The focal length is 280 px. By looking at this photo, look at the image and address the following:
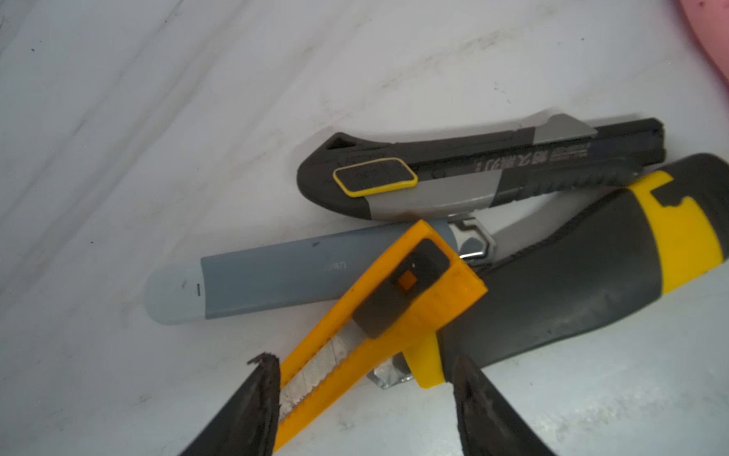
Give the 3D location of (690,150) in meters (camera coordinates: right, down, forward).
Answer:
(0.143, -0.032, 0.118)

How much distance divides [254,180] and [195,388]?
0.335ft

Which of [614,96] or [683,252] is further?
[614,96]

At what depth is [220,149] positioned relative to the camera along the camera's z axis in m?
0.148

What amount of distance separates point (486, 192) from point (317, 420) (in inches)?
4.89

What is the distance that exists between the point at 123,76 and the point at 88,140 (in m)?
0.040

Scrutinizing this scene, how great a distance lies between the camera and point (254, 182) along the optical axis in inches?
5.70

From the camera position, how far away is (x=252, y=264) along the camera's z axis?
127mm

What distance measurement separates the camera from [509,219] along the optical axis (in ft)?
0.420

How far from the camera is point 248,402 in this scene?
0.249ft

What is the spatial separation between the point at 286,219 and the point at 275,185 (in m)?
0.018

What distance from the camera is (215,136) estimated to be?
0.489 feet

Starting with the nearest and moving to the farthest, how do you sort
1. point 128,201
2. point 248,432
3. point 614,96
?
point 248,432 < point 614,96 < point 128,201

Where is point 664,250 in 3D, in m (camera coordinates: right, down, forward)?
(0.113, 0.008, 0.103)

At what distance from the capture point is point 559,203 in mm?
125

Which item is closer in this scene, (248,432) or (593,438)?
(248,432)

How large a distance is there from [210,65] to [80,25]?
0.306 feet

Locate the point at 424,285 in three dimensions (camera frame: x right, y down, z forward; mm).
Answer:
(22, 20, 105)

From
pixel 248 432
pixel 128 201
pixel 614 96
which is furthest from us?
pixel 128 201

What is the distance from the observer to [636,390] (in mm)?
117

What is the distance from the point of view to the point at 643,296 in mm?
105

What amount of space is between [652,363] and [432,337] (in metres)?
0.093

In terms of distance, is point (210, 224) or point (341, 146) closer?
point (341, 146)
